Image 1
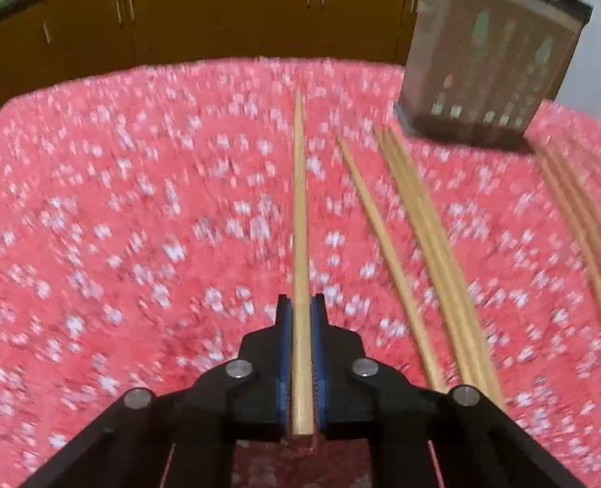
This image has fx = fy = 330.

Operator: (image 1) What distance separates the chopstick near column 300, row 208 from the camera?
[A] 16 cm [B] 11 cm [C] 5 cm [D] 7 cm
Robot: [A] 16 cm
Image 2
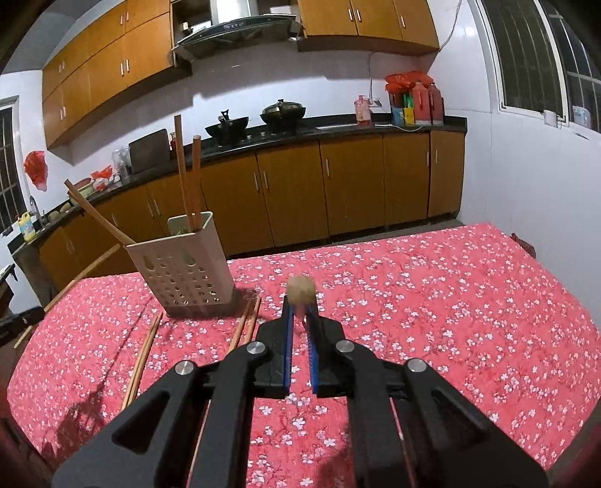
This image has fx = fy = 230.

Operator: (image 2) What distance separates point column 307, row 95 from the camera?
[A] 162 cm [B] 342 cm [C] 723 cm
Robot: [A] 162 cm
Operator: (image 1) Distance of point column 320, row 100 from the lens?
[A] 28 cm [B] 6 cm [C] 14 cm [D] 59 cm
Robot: [A] 28 cm
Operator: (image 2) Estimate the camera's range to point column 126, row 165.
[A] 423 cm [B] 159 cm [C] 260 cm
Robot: [B] 159 cm
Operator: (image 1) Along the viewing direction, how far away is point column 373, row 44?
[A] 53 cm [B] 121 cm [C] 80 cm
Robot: [B] 121 cm
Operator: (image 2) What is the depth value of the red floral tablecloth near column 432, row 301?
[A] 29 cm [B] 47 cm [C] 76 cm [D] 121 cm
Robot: [A] 29 cm
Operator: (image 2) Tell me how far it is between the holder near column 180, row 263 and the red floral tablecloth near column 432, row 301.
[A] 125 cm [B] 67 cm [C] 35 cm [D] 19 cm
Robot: [C] 35 cm
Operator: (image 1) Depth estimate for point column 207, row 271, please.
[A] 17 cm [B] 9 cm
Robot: [A] 17 cm
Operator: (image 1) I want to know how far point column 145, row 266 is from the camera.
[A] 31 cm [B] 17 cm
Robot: [B] 17 cm
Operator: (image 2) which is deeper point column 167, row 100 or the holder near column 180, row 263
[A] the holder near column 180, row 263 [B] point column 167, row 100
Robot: [B] point column 167, row 100
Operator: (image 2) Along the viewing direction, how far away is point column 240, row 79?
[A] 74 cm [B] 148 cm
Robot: [B] 148 cm
